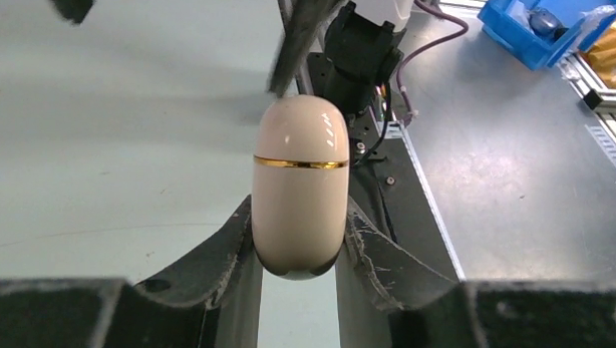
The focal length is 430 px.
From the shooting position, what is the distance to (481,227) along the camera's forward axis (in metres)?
0.518

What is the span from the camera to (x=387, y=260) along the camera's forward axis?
0.092 meters

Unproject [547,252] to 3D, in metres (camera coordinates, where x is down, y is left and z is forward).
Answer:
(0.093, -0.285, 0.519)

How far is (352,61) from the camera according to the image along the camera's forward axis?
0.483 m

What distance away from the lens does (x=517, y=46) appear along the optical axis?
2.466 ft

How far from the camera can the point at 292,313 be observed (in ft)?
1.344

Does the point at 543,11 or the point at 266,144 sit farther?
the point at 543,11

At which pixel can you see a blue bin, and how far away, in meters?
(553, 9), 0.853 meters

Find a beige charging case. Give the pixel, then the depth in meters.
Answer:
(300, 180), 0.092 meters

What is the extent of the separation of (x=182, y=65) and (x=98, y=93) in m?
0.113

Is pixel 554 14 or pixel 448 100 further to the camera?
pixel 554 14

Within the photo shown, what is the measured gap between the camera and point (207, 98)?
21.50 inches

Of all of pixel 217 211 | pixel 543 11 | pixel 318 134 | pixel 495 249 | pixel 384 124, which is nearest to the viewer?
pixel 318 134

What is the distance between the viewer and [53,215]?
0.412 metres

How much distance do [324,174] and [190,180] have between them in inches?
15.68

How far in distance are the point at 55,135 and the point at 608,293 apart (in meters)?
0.524

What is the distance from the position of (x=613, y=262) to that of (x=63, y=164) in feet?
2.117

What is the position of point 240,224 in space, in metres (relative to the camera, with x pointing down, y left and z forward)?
(0.013, 0.018, 0.115)

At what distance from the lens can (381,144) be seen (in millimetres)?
555
